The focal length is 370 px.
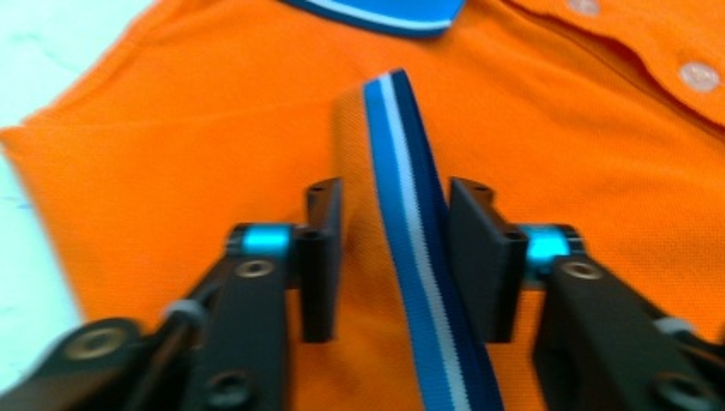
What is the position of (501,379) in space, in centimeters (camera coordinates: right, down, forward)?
(3.4, 4.2, 8.9)

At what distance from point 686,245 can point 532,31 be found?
95 mm

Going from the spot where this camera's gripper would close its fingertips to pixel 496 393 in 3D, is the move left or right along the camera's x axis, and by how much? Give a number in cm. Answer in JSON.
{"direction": "right", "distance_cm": 2.2}

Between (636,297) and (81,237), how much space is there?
0.506 feet

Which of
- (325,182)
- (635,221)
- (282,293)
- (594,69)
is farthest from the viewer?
(594,69)

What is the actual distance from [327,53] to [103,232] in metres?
0.10

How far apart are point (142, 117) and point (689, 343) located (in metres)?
0.17

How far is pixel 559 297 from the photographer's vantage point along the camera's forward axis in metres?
0.07

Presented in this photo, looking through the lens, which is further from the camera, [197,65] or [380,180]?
[197,65]

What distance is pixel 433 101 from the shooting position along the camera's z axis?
0.14m

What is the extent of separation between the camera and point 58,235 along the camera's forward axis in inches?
4.86

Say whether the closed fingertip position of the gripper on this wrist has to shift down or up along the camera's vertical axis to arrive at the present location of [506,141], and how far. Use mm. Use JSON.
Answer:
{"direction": "up", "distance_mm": 30}

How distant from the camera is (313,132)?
13.7 cm

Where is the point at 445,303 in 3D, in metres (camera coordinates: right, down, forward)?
(0.020, 0.024, 0.092)

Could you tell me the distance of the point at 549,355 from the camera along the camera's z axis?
2.77 inches

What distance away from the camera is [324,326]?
80 mm

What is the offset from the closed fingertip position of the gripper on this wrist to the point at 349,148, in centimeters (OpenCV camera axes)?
(-1.4, -2.6, 0.4)

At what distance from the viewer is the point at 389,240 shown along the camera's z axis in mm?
99

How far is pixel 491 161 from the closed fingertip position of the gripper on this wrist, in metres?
0.04

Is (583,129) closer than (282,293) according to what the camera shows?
No

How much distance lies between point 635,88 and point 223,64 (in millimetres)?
159

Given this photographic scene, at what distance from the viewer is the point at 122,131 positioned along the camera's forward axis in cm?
13.9

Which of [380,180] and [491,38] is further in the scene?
[491,38]

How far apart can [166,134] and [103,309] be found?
6.4 cm

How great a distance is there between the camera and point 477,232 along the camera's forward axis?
0.08 metres

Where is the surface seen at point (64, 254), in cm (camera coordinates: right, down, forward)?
(-9.8, 1.6, 12.1)

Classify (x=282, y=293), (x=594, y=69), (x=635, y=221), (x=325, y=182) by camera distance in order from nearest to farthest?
1. (x=282, y=293)
2. (x=325, y=182)
3. (x=635, y=221)
4. (x=594, y=69)
